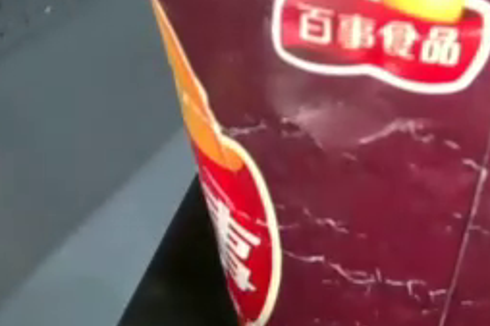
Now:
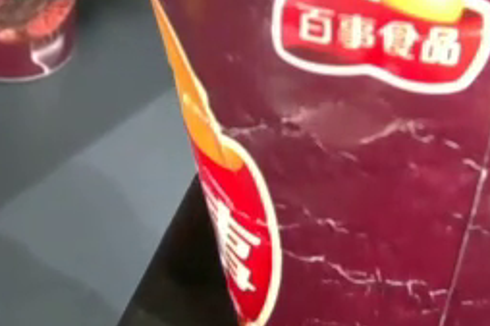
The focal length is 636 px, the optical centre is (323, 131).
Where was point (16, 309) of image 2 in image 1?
out of view
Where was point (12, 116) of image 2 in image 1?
out of view
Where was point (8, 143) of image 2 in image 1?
out of view
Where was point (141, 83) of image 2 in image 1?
[62, 221]
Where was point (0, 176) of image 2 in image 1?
out of view
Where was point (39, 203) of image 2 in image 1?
out of view
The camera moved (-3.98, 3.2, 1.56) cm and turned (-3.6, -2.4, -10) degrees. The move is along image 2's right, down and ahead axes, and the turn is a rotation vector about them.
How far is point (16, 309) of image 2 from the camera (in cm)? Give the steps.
Same point in image 1: out of view, so can't triangulate
Estimated depth ≈ 26.7 cm
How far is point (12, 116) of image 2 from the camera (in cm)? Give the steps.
Same point in image 1: out of view, so can't triangulate
Estimated depth ≈ 32.9 cm
